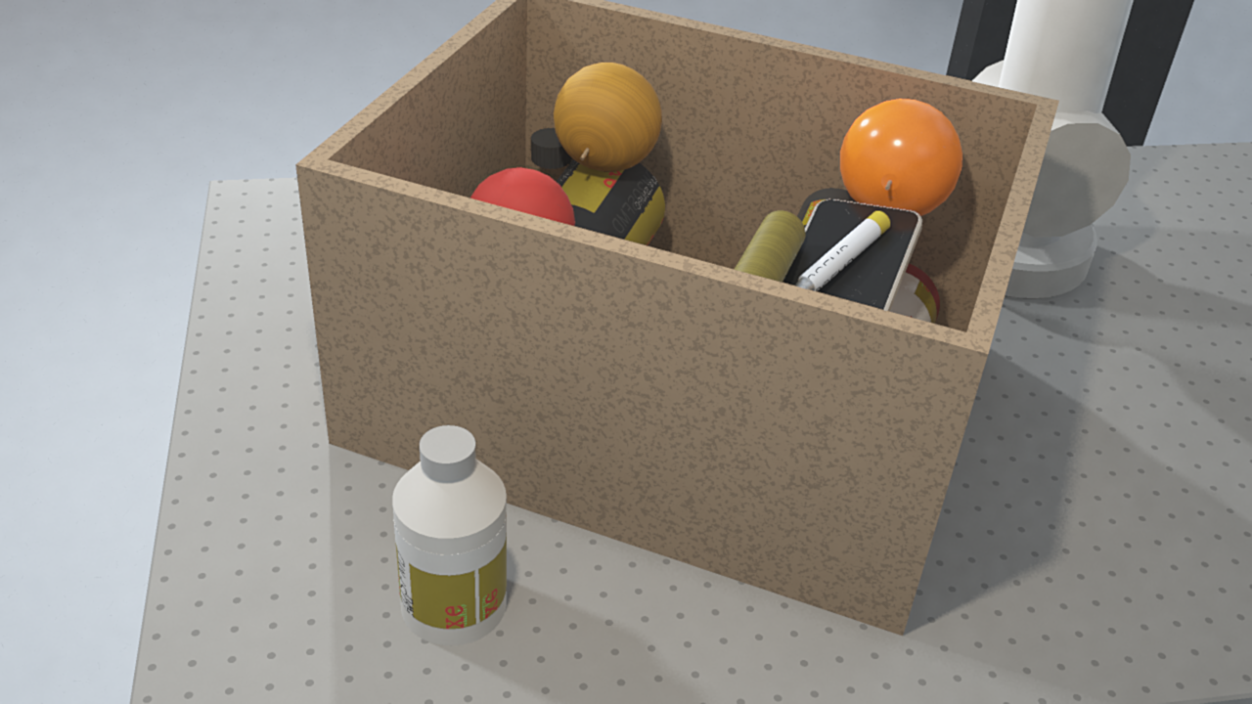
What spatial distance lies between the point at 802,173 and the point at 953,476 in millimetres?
247

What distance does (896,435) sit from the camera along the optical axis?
688 mm

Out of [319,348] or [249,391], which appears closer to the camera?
[319,348]

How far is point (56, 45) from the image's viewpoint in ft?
9.493

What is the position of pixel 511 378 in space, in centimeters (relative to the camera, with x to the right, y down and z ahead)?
(-6.9, 1.6, 77.4)

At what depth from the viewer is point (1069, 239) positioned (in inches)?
42.08

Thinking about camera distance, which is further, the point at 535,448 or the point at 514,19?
the point at 514,19

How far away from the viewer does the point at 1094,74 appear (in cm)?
96.1

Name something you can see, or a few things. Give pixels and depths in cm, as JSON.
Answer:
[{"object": "cap", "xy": [548, 150], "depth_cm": 94.7}, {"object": "marker", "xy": [844, 251], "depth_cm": 80.5}]

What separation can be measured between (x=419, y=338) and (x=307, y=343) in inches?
8.19

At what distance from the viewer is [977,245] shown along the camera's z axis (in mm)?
929

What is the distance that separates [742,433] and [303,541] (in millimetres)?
290

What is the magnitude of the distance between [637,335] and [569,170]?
258mm

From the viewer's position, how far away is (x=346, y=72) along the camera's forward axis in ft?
9.421

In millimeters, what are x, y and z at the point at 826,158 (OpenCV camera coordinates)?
(146, -141, 934)

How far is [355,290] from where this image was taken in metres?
0.780

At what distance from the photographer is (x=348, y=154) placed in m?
0.767

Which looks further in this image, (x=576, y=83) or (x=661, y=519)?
(x=576, y=83)
